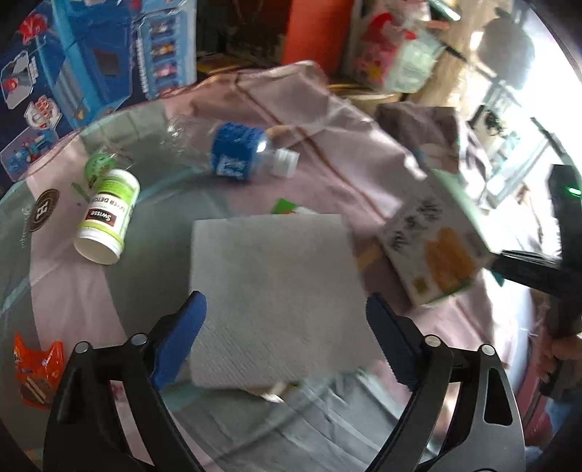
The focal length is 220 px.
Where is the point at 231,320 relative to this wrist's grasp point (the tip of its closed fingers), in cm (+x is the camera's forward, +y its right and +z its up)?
(1.0, -3.6, -2.2)

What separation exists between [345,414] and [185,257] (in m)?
0.202

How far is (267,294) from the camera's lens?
154mm

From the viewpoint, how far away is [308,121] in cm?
31.6

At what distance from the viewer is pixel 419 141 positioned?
0.416 m

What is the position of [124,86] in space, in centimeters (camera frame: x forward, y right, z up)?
(21.4, -24.2, 22.8)

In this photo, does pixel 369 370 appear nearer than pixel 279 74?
Yes

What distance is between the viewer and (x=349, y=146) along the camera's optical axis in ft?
0.938

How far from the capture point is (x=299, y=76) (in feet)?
1.148

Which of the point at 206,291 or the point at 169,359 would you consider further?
the point at 206,291

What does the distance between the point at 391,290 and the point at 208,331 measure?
6.94 inches

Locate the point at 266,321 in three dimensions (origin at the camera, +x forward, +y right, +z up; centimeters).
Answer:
(14.4, -1.2, -5.8)

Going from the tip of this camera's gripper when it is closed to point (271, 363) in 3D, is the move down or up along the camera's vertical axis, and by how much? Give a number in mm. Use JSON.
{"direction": "down", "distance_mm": 49}

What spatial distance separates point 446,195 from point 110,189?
0.305 m

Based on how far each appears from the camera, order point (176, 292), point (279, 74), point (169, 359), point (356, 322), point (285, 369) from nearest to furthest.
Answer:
point (169, 359) → point (285, 369) → point (356, 322) → point (176, 292) → point (279, 74)

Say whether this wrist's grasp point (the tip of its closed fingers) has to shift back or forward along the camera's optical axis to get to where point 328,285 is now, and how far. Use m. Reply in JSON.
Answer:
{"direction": "forward", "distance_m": 0.032}

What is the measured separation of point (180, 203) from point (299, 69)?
0.352 meters

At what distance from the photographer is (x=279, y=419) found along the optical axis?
0.434 ft

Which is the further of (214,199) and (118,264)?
(214,199)

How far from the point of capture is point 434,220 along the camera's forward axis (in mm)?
162

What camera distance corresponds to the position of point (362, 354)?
136 millimetres

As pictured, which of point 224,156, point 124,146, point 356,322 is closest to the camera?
point 356,322

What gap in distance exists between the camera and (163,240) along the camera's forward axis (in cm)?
19.8

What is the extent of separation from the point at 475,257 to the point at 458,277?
24mm

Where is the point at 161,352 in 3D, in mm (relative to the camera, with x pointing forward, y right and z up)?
(61, -42, -40)

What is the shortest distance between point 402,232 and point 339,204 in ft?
0.274

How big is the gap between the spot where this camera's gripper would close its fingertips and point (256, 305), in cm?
3.0
